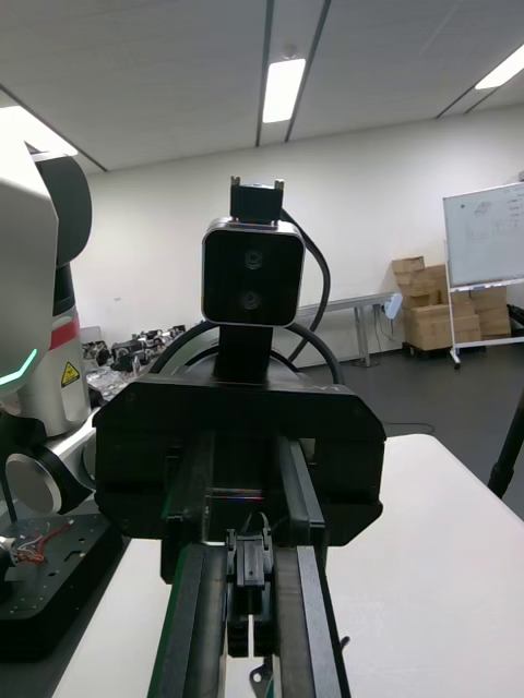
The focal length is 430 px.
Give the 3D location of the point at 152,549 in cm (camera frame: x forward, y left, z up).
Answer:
(84.9, 20.6, -39.6)

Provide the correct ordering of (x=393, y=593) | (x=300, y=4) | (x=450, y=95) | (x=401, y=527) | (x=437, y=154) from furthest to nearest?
(x=437, y=154) → (x=450, y=95) → (x=300, y=4) → (x=401, y=527) → (x=393, y=593)

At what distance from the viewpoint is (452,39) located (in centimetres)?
316.2

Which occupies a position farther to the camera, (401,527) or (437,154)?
(437,154)

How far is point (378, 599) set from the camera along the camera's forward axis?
627mm

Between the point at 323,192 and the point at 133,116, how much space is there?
207.9 centimetres

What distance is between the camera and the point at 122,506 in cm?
16.9

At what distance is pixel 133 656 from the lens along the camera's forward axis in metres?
0.597

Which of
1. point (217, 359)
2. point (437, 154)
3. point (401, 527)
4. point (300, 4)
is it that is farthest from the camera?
point (437, 154)

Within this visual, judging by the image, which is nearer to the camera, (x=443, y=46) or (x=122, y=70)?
(x=122, y=70)

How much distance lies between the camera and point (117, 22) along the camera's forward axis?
246.3 cm

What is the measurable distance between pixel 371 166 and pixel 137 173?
254.2cm

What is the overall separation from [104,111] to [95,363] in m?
2.052

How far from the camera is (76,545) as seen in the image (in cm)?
190.6

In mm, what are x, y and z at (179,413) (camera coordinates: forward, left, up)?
(167, 30, -25)

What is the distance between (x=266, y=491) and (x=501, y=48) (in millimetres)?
4483

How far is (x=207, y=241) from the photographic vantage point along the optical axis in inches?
6.66

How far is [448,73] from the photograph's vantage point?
3652 mm

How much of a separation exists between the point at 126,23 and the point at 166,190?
2192mm

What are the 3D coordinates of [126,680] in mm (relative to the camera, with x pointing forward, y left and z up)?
(561, 172, -437)

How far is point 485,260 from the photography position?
4087 millimetres

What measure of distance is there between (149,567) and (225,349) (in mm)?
730
